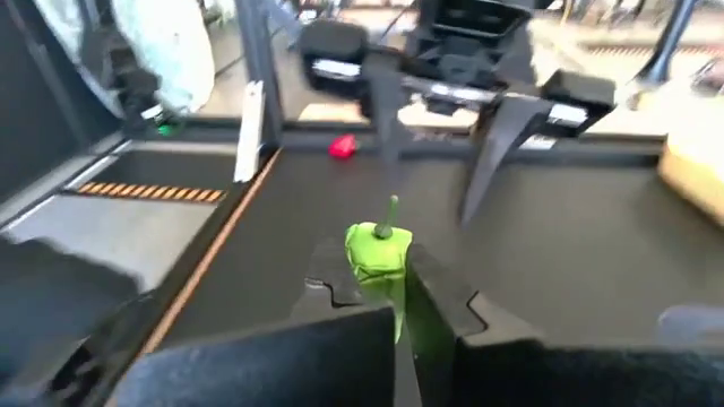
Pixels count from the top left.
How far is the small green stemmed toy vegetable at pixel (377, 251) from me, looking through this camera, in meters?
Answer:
0.109
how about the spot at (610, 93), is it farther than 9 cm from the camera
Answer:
Yep
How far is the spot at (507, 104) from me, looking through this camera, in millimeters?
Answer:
215
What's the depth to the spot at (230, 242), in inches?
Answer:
16.8
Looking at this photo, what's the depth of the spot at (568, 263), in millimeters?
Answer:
398
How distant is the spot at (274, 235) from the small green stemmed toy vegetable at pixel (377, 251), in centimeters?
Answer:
34.8
